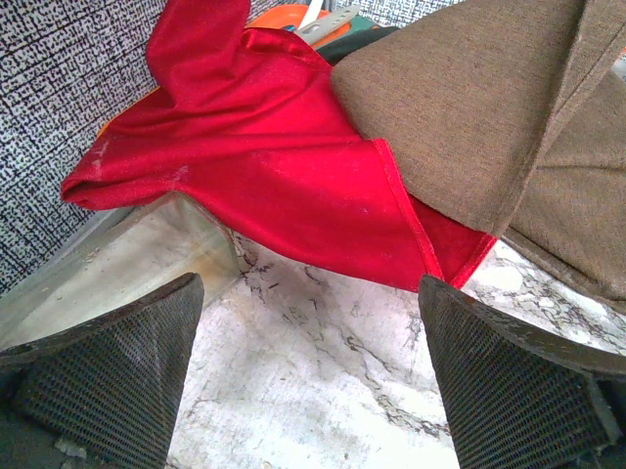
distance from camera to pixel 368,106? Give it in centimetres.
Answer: 27.6
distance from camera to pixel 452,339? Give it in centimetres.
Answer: 11.2
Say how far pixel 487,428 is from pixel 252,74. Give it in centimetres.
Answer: 32.6
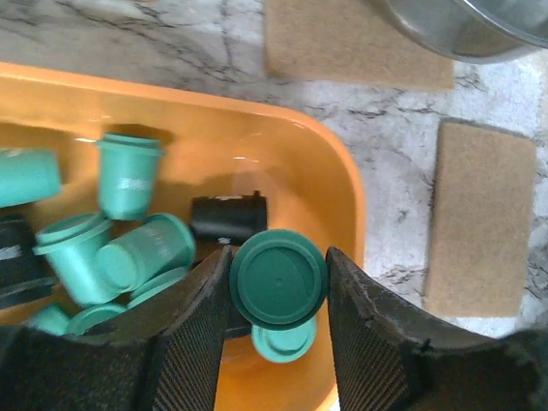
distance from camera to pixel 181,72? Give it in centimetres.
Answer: 23.3
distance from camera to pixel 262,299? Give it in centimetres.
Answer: 13.1
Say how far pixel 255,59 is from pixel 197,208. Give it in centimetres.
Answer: 10.7
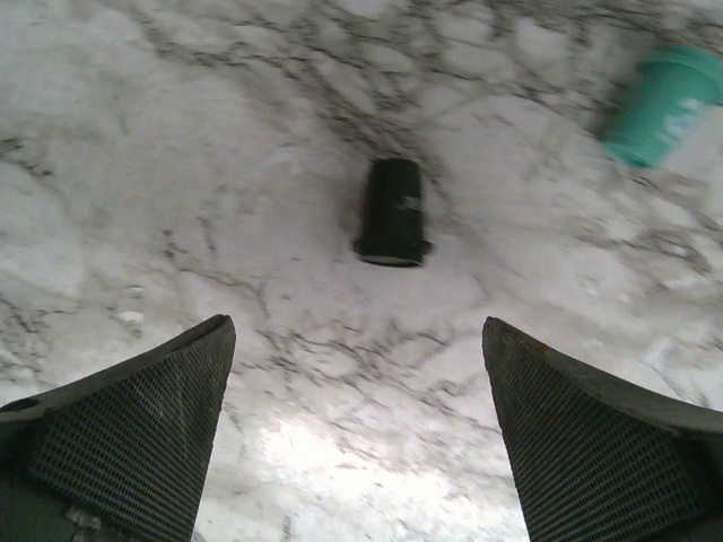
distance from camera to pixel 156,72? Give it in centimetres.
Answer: 20.6
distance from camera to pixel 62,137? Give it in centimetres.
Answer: 20.8
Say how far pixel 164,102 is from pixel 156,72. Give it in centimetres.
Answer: 1.4
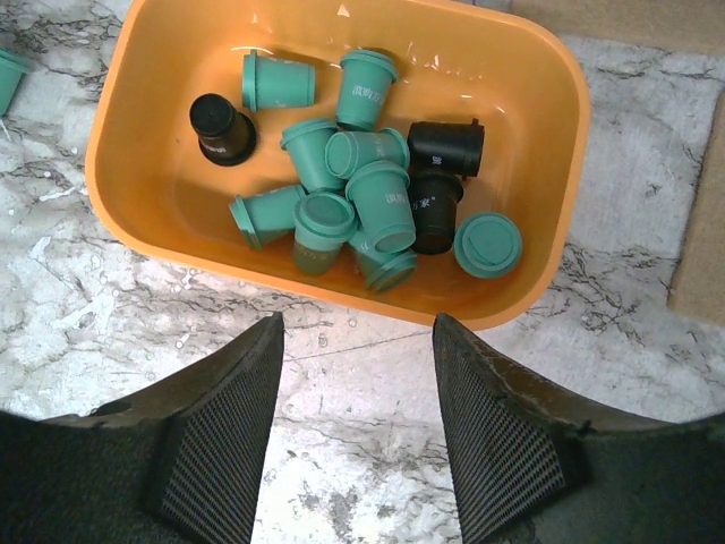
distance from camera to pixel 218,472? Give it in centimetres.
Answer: 8.5
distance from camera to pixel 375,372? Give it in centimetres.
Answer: 27.9
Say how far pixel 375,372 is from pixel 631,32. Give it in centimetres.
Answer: 27.1
